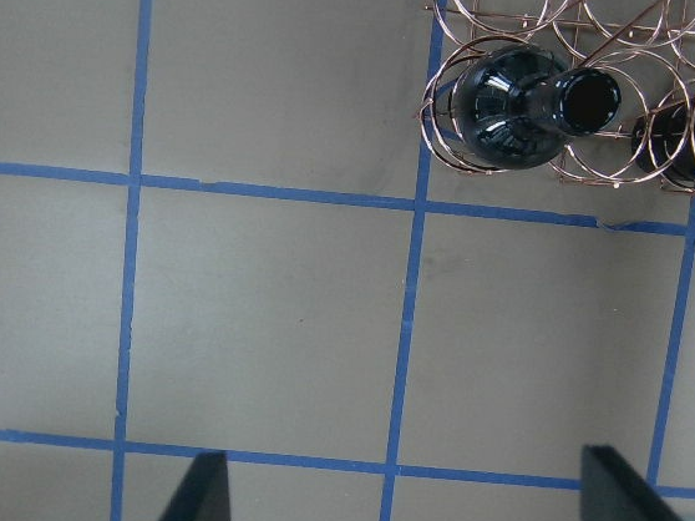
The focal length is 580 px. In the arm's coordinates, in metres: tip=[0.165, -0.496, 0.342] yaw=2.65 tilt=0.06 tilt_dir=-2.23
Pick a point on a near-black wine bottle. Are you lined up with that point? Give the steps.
Near-black wine bottle: pixel (520, 104)
Where the gripper would land: (369, 294)
Offset right in the image ≈ 0.074 m
Offset up in the image ≈ 0.122 m
Image right, in the arm's axes = (cos(yaw), sin(yaw)) = (cos(2.65), sin(2.65)) = (-0.882, 0.472)
Image up, in the arm's axes = (-sin(yaw), cos(yaw)) = (-0.472, -0.882)
Move = offset right · image right + offset up · image up = 0.074 · (-0.882, 0.472) + 0.122 · (-0.472, -0.882) = (-0.123, -0.073) m
Target = tip + move = (0.165, -0.496) + (-0.123, -0.073) = (0.042, -0.569) m
Length of the move = √((-0.123)² + (-0.073)²) = 0.143 m
Lined up (within 0.02 m)? 0.143 ≥ 0.02, so no
